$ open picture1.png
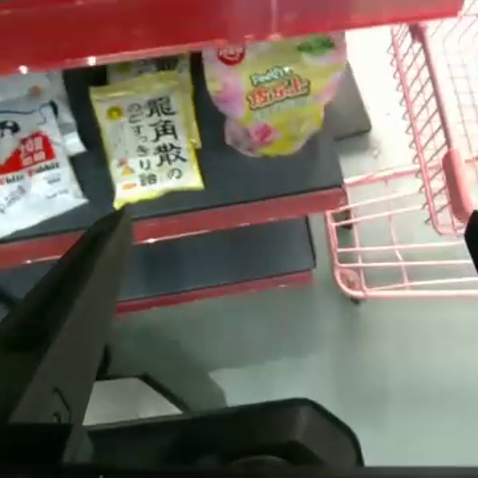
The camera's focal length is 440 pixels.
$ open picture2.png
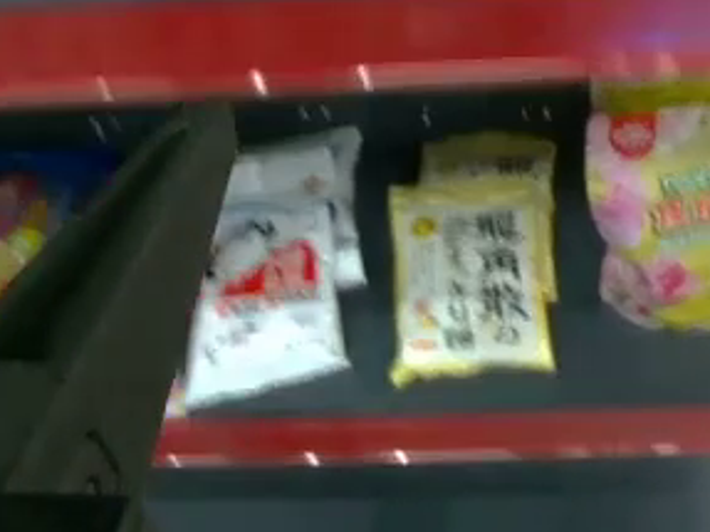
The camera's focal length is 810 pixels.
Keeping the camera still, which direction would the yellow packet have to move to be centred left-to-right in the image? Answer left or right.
left

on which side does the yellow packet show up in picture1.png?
left

